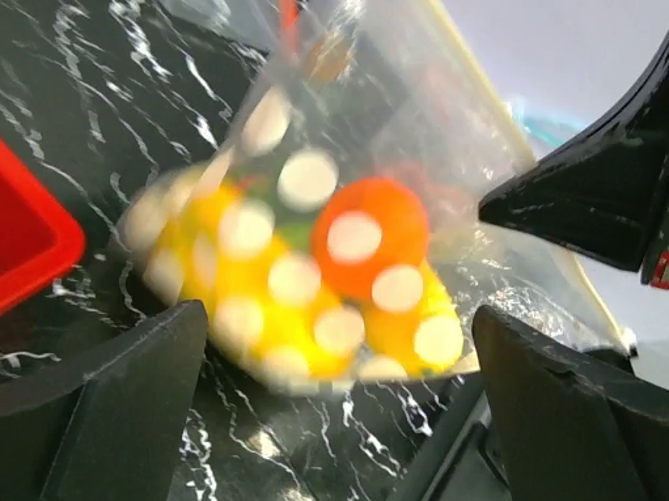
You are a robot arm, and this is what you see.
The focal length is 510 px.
The spot at pixel (x=123, y=395) is how far from the camera?
Answer: 9.7 centimeters
Report the point-to-point distance between the spot at pixel (x=352, y=444) and the spot at pixel (x=123, y=395).
Answer: 35.9 centimeters
please estimate depth for the spot at pixel (x=193, y=161)
Answer: 45.4 centimeters
I want to know how far the spot at pixel (x=352, y=444) is from the camera.
Answer: 42.5 centimeters
Is distance camera to the spot at pixel (x=498, y=208) smaller than 60 centimeters? (yes/no)
Answer: Yes
Figure out whether the spot at pixel (x=465, y=183) or the spot at pixel (x=238, y=64) is nearer the camera.
Answer: The spot at pixel (x=465, y=183)
